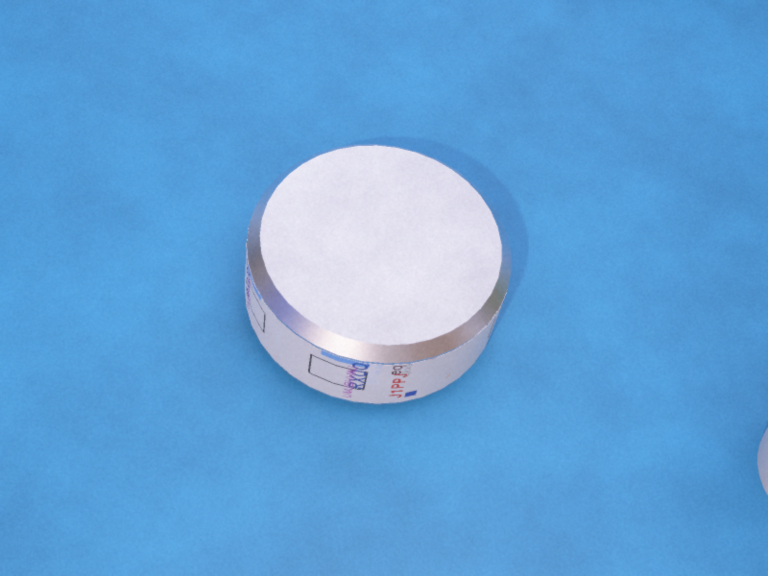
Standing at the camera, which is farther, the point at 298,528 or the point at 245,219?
the point at 245,219

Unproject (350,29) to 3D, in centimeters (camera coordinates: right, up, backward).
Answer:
(-1.3, 10.3, -46.9)

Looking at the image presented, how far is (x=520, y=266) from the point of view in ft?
1.36

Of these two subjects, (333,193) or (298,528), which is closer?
(298,528)

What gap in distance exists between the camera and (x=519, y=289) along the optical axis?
0.41 m

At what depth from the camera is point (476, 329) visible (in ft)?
1.18

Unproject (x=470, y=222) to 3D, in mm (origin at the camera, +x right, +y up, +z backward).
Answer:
(28, 21, -379)

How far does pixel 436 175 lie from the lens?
0.39 m

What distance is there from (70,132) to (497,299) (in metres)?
0.17

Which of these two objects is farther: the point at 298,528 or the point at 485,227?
the point at 485,227

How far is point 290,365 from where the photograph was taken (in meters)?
0.37

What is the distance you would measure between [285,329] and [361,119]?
0.12 meters

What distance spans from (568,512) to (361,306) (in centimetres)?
9.2

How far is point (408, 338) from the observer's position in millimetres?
352

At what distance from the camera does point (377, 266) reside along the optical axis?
36.5 cm

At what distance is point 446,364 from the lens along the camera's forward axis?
14.32 inches

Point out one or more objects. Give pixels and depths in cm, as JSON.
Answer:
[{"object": "can", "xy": [374, 273], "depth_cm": 36.4}]
